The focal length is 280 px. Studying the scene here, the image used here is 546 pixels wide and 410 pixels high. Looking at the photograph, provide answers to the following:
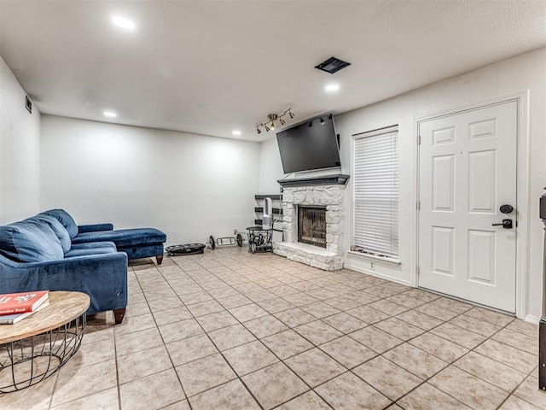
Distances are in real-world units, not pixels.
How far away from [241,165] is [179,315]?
4.43m

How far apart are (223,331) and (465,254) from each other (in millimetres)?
2634

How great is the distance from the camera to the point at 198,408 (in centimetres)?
148

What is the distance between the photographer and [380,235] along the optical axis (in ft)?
13.0

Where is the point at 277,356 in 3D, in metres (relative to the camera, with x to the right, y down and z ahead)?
(0.03, 1.07, 1.97)

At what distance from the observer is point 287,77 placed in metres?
3.13

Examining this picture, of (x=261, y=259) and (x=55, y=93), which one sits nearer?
(x=55, y=93)

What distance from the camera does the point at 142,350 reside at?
2.06 metres

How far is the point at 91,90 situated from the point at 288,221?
3.72m

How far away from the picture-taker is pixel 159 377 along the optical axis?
1.74 metres

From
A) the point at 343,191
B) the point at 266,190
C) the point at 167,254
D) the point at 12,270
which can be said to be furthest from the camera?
the point at 266,190

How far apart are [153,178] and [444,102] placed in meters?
4.99

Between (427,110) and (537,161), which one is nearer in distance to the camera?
(537,161)

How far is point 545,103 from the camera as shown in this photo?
245cm

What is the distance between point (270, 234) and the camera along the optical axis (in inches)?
235

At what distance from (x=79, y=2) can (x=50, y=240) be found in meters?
2.02

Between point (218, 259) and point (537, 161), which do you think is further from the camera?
point (218, 259)

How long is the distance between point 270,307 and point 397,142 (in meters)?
2.70

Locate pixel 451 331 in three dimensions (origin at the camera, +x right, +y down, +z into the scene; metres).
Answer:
(1.52, 1.07, 2.35)

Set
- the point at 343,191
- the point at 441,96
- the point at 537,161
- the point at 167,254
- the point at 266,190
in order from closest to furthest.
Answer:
1. the point at 537,161
2. the point at 441,96
3. the point at 343,191
4. the point at 167,254
5. the point at 266,190

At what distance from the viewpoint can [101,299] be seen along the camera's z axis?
2346 millimetres

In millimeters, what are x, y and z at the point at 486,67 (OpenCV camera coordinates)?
(2173, -1401, 2820)

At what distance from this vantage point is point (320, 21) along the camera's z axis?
6.95 ft
